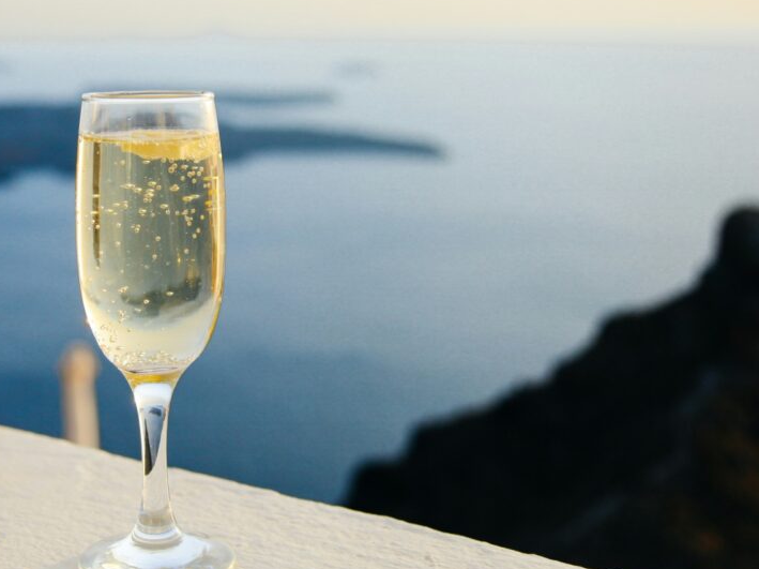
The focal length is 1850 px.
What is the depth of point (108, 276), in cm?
71.5
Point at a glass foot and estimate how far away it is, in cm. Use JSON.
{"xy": [154, 566], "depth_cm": 72.4}
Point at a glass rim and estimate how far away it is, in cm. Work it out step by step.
Pixel: (149, 96)
Edge pixels: (81, 98), (214, 94)
Size in pixels = sqrt((214 - 81)^2 + (98 - 94)^2) = 133 px
True size: about 5.2 cm
Distance = focal length * true size / size in pixels = 1850 * 5.2 / 133 = 72.3 cm
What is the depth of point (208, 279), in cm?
72.3
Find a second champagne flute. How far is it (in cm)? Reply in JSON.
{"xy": [150, 301], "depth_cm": 71.3}
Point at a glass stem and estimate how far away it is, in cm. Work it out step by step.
Pixel: (154, 467)
Edge pixels: (152, 384), (156, 545)
Size in pixels = sqrt((156 - 152)^2 + (545 - 384)^2) = 161 px
True size: about 6.4 cm
Distance = focal length * true size / size in pixels = 1850 * 6.4 / 161 = 73.5 cm
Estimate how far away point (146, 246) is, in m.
0.714
